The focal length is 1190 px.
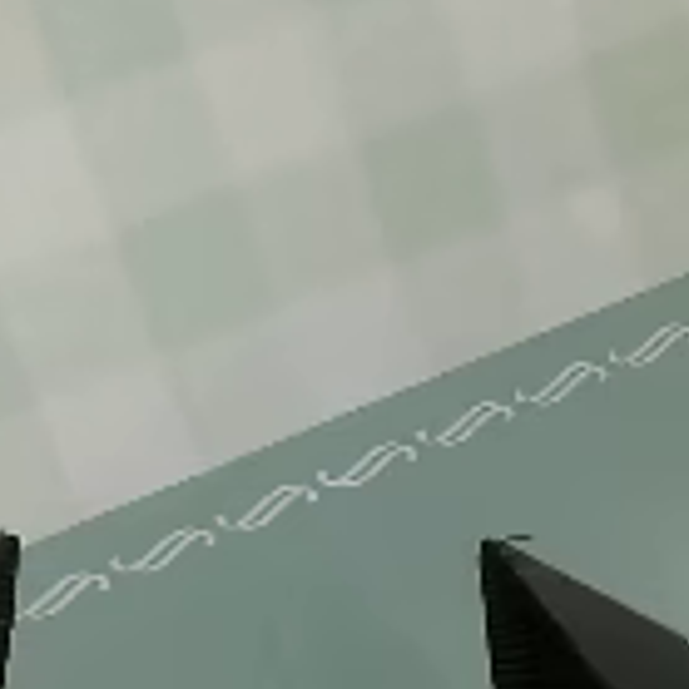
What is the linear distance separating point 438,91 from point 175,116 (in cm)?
8.1

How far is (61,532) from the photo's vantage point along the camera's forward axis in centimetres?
34.8

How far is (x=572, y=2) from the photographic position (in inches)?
14.79

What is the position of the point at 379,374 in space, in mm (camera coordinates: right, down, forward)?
(11, 9, 372)

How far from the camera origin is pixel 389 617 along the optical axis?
381 millimetres

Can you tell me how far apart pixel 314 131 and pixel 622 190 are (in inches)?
4.06

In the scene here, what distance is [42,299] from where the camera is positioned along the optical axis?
13.34 inches

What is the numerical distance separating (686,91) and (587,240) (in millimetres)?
57

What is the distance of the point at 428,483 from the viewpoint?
0.380 meters

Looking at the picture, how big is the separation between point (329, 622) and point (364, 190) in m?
0.136

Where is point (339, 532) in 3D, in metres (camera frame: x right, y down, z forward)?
(-0.002, 0.059, 0.373)

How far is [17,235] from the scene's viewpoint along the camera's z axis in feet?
1.098

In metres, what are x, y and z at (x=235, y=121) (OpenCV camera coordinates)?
(-0.032, -0.065, 0.350)

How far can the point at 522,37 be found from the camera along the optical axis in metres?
0.373

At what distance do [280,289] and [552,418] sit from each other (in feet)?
0.329

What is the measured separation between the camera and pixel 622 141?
0.386 metres

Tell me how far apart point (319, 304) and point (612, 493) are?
0.392 ft

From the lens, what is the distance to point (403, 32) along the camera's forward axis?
0.361 m
